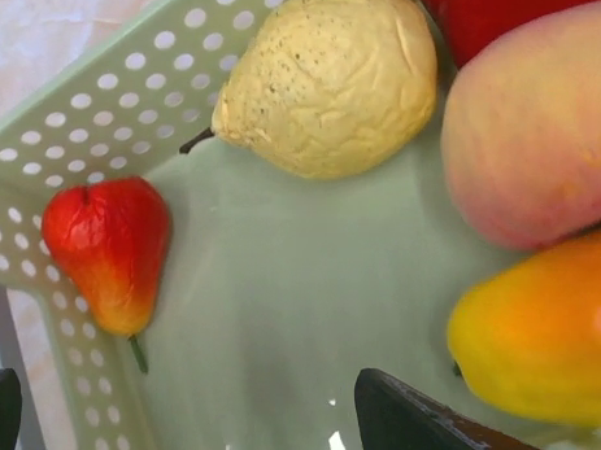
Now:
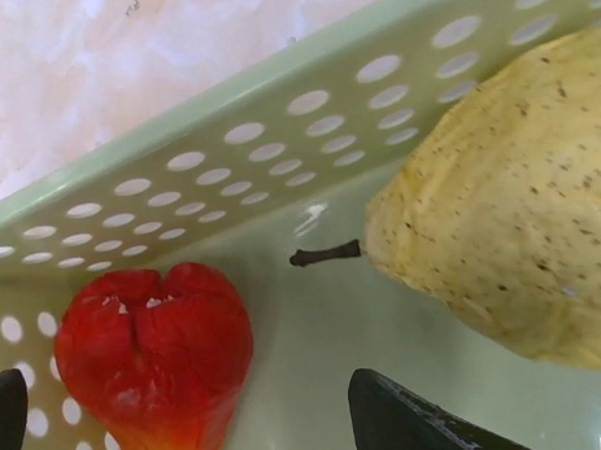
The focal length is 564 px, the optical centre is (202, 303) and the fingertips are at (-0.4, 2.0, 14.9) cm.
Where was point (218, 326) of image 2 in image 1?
[139, 195]
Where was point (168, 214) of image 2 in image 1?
[110, 137]
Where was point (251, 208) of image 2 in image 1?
[165, 144]
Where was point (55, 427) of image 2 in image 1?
[40, 276]
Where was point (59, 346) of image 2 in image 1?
[43, 222]
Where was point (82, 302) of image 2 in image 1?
[58, 193]
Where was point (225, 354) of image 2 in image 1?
[143, 212]
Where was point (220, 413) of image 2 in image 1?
[146, 260]
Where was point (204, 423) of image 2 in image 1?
[135, 264]
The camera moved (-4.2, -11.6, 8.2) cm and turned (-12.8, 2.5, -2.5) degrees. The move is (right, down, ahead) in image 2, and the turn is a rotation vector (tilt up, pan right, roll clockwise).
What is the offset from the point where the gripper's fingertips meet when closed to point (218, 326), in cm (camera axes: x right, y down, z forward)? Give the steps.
In image 1: (139, 195)
Lens distortion: small
Without the rotation = (139, 195) rotated by (12.8, -2.5, 2.5) degrees = (116, 52)
Disparity in y = 52 - 326 = -274 px
Pixels from centre = 52 - 303 = -251 px
Depth = (focal length * move down - pixels from centre * move ahead) / disparity = (564 * (-11.6) - (-251) * 8.2) / (-274) = (-6542.4 - (-2058.2)) / (-274) = -4484.2 / (-274) = 16.4 cm
Right of the camera = (x - centre x) * depth / focal length = (218 - 202) * 16.4 / 564 = 0.5 cm
Down from the camera = (y - centre y) * depth / focal length = (326 - 303) * 16.4 / 564 = 0.7 cm
Offset = (right, down, depth) - fingertips = (0.5, 0.7, 16.4) - (-0.4, 2.0, 14.9) = (0.9, -1.3, 1.5) cm
Between the fingers? no
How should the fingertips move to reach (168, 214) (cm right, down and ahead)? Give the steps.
In image 1: (110, 137)
Lens distortion: small
Without the rotation = (110, 137) rotated by (12.8, -2.5, 2.5) degrees = (85, -19)
Disparity in y = -19 - 214 = -233 px
Pixels from centre = -19 - 303 = -322 px
Depth = (focal length * move down - pixels from centre * move ahead) / disparity = (564 * (-11.6) - (-322) * 8.2) / (-233) = (-6542.4 - (-2640.4)) / (-233) = -3902 / (-233) = 16.7 cm
Right of the camera = (x - centre x) * depth / focal length = (168 - 202) * 16.7 / 564 = -1.0 cm
Down from the camera = (y - centre y) * depth / focal length = (214 - 303) * 16.7 / 564 = -2.6 cm
Offset = (right, down, depth) - fingertips = (-1.0, -2.6, 16.7) - (-0.4, 2.0, 14.9) = (-0.6, -4.6, 1.8) cm
Between the fingers? no
